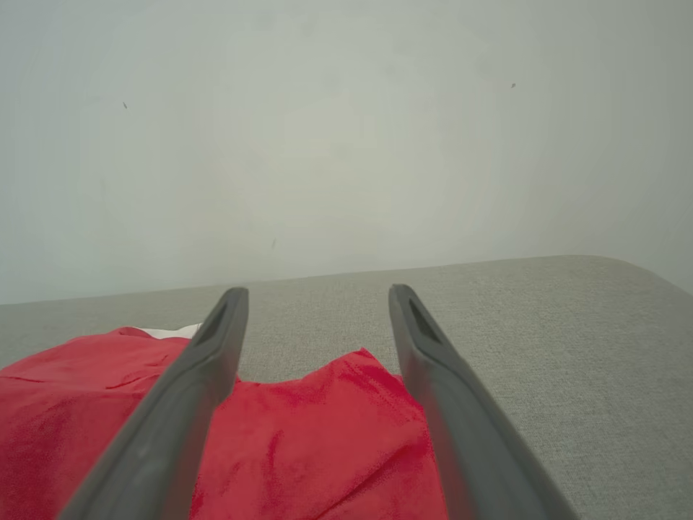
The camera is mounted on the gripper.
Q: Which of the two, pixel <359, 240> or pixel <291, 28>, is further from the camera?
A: Pixel <359, 240>
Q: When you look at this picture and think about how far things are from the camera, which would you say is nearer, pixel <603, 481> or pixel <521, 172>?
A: Pixel <603, 481>
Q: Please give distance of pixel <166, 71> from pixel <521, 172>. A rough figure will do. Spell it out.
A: Five hundred sixty-seven millimetres
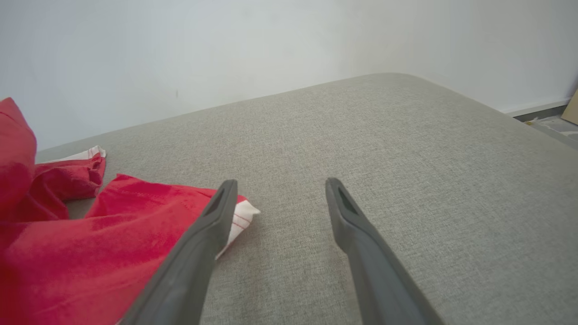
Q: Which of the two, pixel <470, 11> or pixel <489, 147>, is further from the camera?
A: Pixel <470, 11>
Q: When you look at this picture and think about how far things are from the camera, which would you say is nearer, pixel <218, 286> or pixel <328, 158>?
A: Pixel <218, 286>
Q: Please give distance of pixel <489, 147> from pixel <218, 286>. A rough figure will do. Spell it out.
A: Two hundred sixty-eight millimetres
